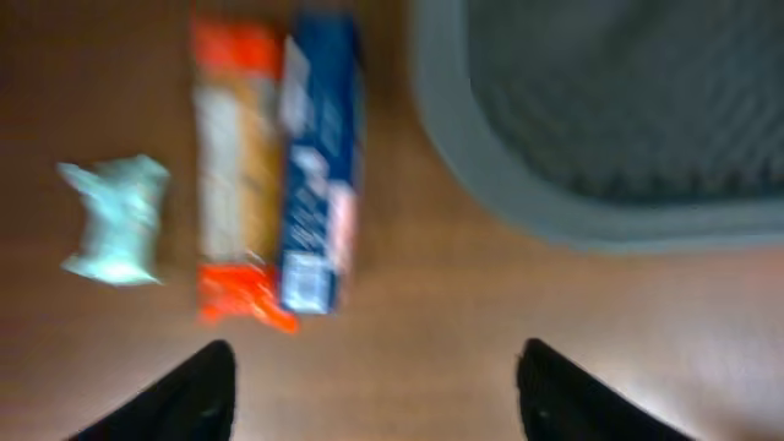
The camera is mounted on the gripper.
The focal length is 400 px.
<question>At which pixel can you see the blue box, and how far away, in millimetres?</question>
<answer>(321, 173), 344 mm</answer>
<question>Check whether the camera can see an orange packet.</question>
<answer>Yes.</answer>
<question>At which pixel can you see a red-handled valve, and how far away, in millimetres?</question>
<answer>No red-handled valve in view, so I can't say.</answer>
